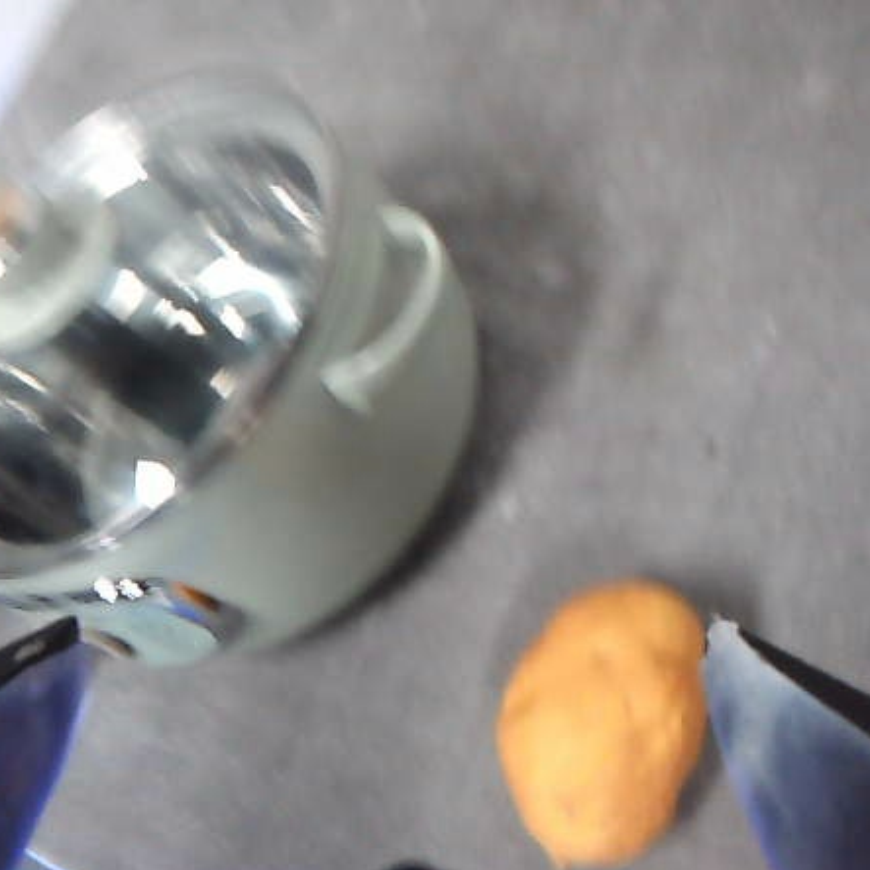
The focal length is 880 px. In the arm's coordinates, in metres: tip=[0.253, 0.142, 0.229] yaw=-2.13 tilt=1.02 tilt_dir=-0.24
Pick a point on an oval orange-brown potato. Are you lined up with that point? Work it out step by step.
Oval orange-brown potato: at (603, 706)
Where the gripper would land if lowered vertically: (695, 864)
Error right in the image ≈ -0.011 m
Error up in the image ≈ 0.039 m
Image right, in the arm's axes = (cos(yaw), sin(yaw)) = (cos(-2.13), sin(-2.13)) = (-0.531, -0.848)
Image up, in the arm's axes = (-sin(yaw), cos(yaw)) = (0.848, -0.531)
Move = error right · image right + error up · image up = -0.011 · (-0.531, -0.848) + 0.039 · (0.848, -0.531) = (0.039, -0.011) m
Target = tip + move = (0.253, 0.142) + (0.039, -0.011) = (0.292, 0.131) m
Distance to move = √(0.039² + (-0.011)²) = 0.041 m
Lined up (within 0.02 m)? 0.041 ≥ 0.02, so no
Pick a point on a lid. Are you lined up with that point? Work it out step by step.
Lid: at (93, 407)
Where the gripper would land if lowered vertically: (695, 864)
Error right in the image ≈ -0.260 m
Error up in the image ≈ 0.233 m
Image right, in the arm's axes = (cos(yaw), sin(yaw)) = (cos(-2.13), sin(-2.13)) = (-0.531, -0.848)
Image up, in the arm's axes = (-sin(yaw), cos(yaw)) = (0.848, -0.531)
Move = error right · image right + error up · image up = -0.260 · (-0.531, -0.848) + 0.233 · (0.848, -0.531) = (0.336, 0.097) m
Target = tip + move = (0.253, 0.142) + (0.336, 0.097) = (0.589, 0.239) m
Distance to move = √(0.336² + 0.097²) = 0.350 m
Lined up (within 0.02 m)? 0.350 ≥ 0.02, so no
